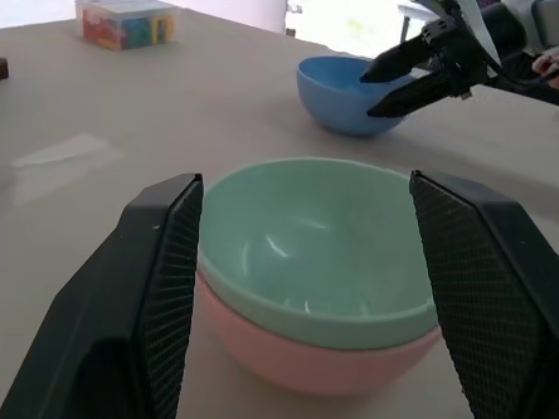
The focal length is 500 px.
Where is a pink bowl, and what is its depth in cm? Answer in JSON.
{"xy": [297, 366], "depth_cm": 19.0}
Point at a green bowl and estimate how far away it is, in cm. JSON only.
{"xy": [311, 247], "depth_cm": 28.9}
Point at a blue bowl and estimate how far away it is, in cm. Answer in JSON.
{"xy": [334, 96], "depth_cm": 48.5}
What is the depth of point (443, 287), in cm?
8.7
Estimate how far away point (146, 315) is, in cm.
6.2
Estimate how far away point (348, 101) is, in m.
0.481
